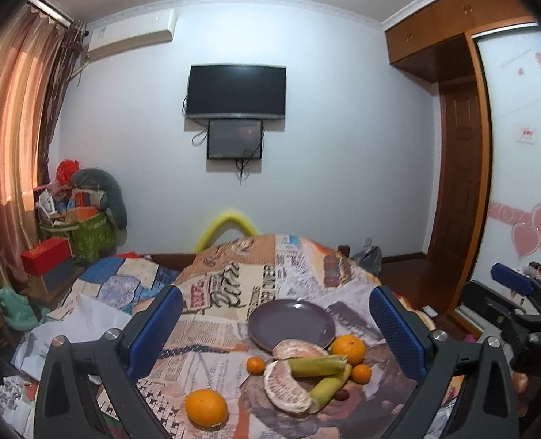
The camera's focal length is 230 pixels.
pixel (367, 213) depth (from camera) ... 1.95 m
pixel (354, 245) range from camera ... 2.01 m
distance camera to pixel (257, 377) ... 0.32 m
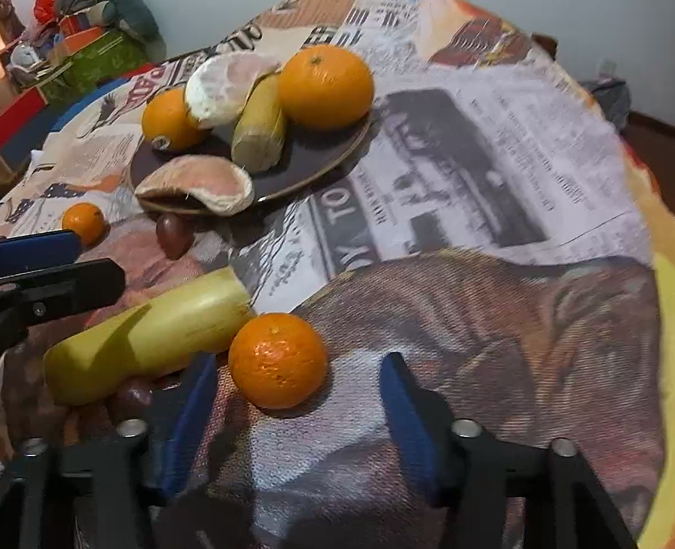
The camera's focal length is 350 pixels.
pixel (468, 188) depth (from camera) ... 0.20 m
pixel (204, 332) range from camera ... 0.13 m
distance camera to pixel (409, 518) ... 0.10 m
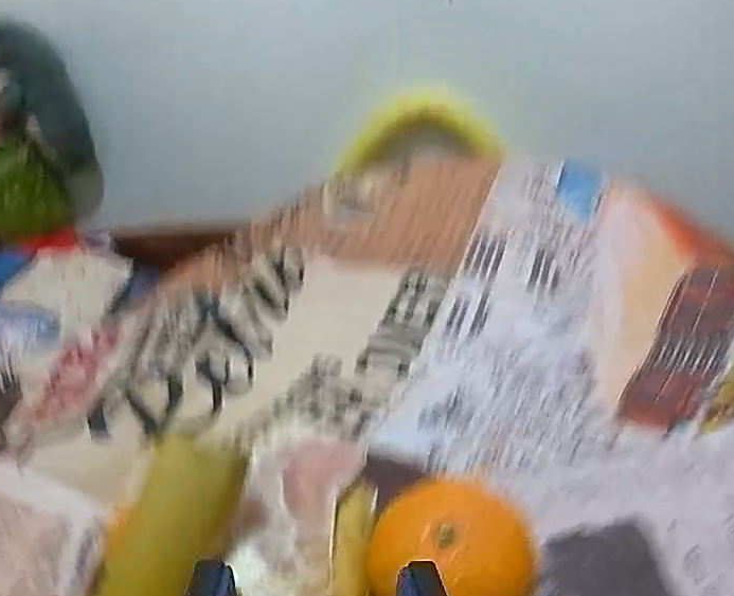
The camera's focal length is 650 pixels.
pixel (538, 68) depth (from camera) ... 1.38 m
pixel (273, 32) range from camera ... 1.46 m
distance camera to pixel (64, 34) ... 1.55 m
